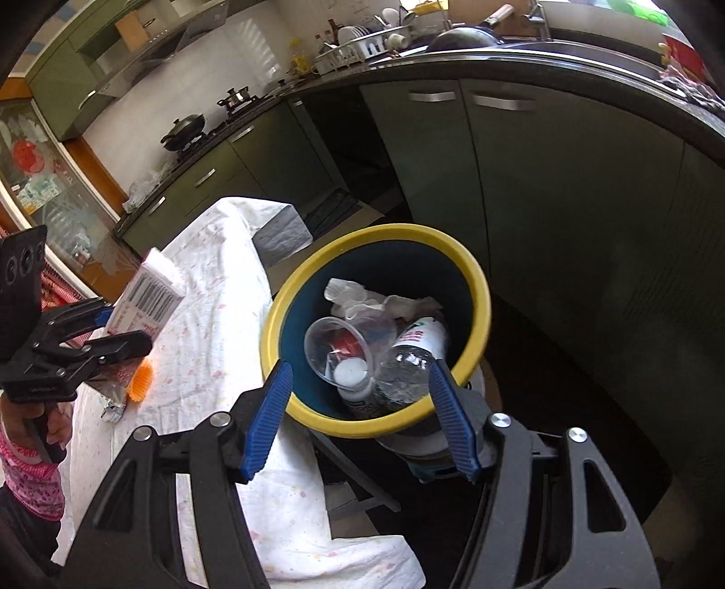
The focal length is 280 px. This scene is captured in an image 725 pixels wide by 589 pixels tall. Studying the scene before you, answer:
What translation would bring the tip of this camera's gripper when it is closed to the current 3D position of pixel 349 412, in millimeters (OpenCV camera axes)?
(-13, 90, 158)

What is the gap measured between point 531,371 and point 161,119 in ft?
7.983

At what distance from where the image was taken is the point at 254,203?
1.646 ft

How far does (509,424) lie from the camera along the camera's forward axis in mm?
70

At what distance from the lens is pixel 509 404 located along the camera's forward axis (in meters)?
0.649

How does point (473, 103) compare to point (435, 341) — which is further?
point (473, 103)

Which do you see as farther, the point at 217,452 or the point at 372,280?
the point at 372,280

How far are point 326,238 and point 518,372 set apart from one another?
3.843ft

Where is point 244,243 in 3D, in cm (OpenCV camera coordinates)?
(-17.5, -8.0, 39.3)

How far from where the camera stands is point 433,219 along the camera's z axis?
887 mm

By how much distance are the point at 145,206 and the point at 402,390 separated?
66.86 inches

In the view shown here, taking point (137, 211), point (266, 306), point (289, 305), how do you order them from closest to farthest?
point (289, 305) → point (266, 306) → point (137, 211)

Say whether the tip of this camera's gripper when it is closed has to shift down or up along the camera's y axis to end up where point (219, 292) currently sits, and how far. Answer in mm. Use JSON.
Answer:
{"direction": "up", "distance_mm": 41}

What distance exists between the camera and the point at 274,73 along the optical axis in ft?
4.793

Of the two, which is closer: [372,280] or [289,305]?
[289,305]

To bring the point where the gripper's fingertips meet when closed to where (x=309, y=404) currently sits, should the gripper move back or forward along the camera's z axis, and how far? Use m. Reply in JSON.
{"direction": "forward", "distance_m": 0.115}

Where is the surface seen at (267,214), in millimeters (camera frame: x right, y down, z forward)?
(-187, -164, 524)

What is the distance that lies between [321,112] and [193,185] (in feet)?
2.747

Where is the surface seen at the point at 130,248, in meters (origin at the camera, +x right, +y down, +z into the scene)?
(-1.415, -0.296, 1.268)

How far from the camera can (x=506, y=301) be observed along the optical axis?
2.629 ft

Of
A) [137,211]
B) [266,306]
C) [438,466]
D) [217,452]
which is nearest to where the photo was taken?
[217,452]

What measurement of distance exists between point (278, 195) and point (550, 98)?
1.572m

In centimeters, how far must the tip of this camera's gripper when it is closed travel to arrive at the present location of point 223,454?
7.7

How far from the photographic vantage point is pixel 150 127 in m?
1.257

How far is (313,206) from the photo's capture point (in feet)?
5.719

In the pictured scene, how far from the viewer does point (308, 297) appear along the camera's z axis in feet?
1.100

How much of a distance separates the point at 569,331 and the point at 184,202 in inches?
71.74
